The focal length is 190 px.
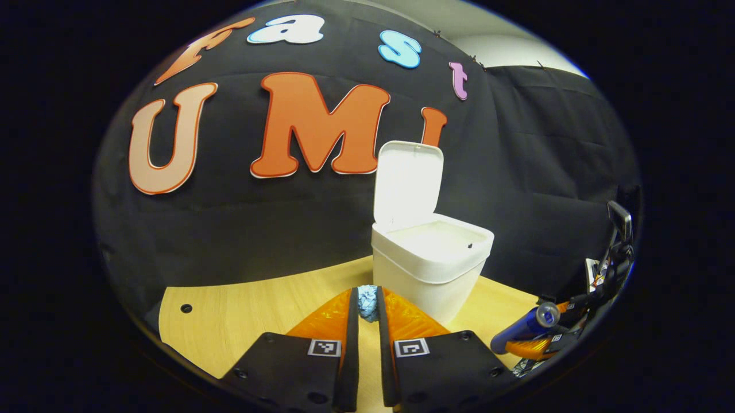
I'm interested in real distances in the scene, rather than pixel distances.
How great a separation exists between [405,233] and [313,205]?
10.17 inches

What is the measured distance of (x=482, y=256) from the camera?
277 millimetres

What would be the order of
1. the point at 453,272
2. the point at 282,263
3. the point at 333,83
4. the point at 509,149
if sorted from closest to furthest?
1. the point at 453,272
2. the point at 333,83
3. the point at 282,263
4. the point at 509,149

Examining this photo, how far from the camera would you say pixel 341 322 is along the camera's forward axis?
0.266 ft

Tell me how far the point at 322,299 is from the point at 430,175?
1.626ft

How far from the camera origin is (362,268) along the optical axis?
0.653m

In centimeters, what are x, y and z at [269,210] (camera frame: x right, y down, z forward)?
(-24.2, -0.1, 41.0)

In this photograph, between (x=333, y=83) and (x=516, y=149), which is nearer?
(x=333, y=83)

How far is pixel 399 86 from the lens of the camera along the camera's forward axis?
463 millimetres

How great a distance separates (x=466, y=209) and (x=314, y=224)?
0.757 metres

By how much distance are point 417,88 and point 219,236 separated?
0.811m

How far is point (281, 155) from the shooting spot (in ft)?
1.207

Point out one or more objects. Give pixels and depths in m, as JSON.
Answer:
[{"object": "blue crumpled paper", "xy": [367, 302], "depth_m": 0.113}]

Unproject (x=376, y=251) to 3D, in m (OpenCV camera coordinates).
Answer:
(0.017, 0.089, 0.346)

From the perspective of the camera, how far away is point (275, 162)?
0.367m

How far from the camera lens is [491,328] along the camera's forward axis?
33.1cm

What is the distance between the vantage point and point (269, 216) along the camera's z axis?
41.5 cm

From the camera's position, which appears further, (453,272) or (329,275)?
(329,275)
